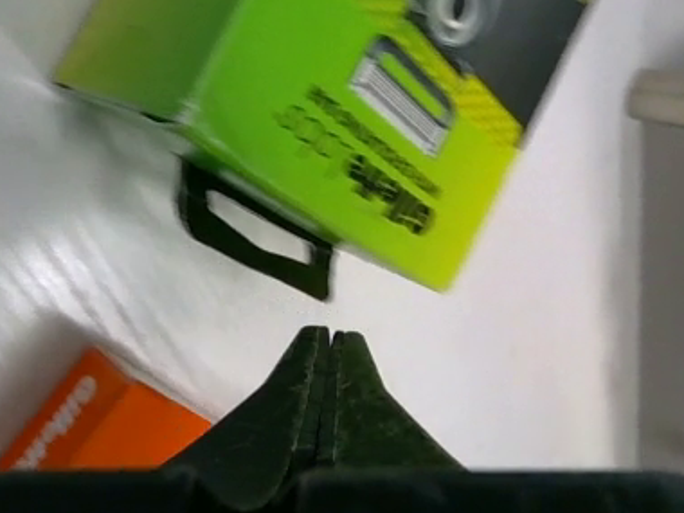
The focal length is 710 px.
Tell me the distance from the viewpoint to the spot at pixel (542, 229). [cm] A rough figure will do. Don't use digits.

thirty-one centimetres

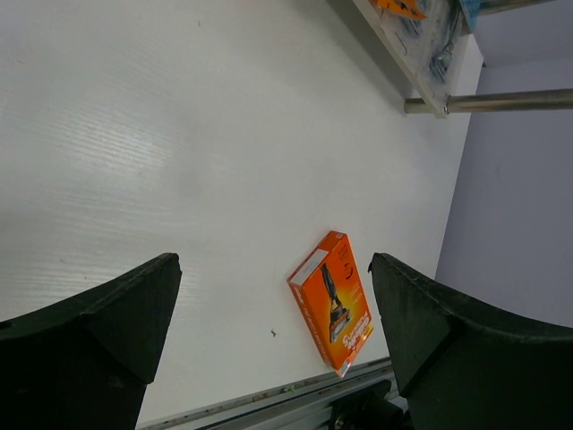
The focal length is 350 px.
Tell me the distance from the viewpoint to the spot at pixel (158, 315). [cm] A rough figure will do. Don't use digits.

twelve centimetres

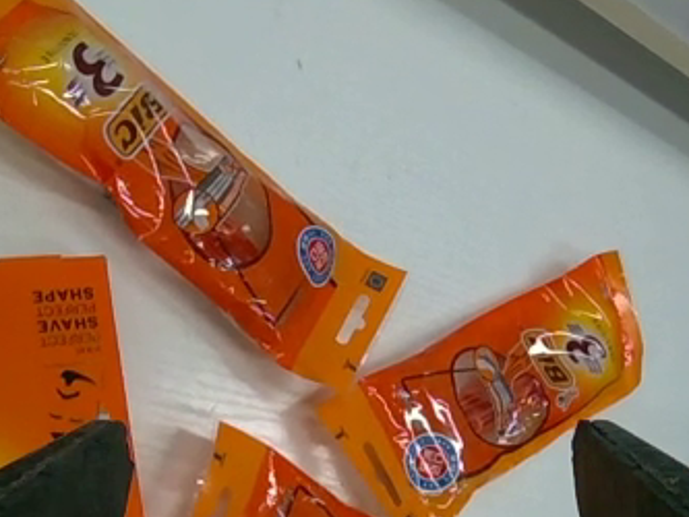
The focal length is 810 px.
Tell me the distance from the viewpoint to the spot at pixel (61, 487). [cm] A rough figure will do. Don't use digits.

twelve centimetres

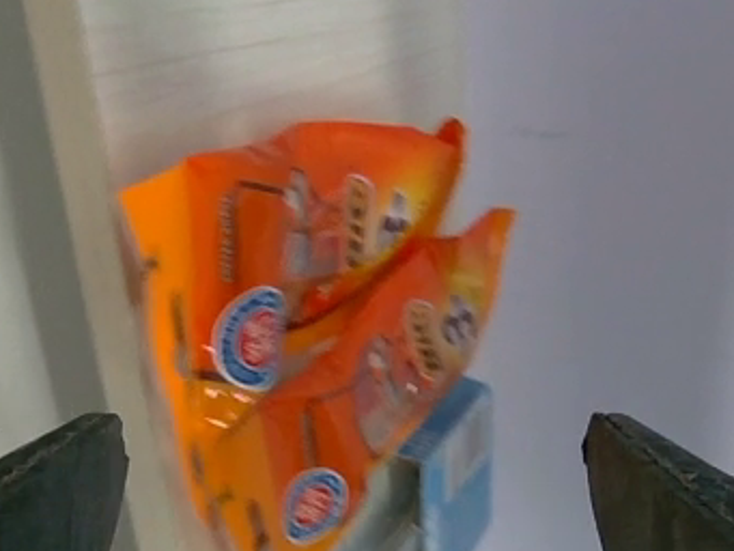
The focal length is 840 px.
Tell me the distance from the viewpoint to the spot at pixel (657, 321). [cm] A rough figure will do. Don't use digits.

forty-six centimetres

